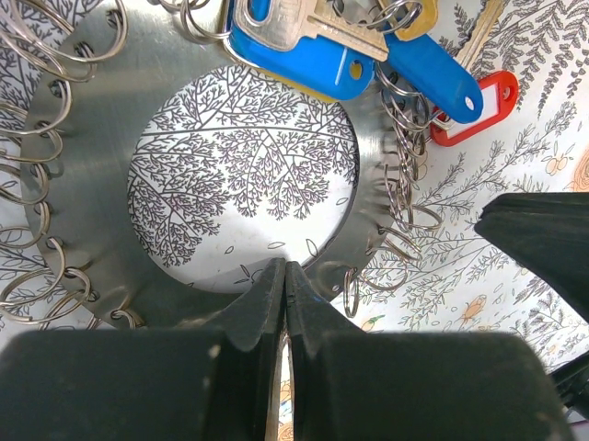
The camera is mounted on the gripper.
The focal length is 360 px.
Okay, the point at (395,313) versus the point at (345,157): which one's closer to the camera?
The point at (345,157)
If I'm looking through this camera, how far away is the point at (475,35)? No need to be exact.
Approximately 6 inches
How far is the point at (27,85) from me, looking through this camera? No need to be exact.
Approximately 4 inches
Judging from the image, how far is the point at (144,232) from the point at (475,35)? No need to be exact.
Approximately 6 inches
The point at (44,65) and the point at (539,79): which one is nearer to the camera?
The point at (44,65)
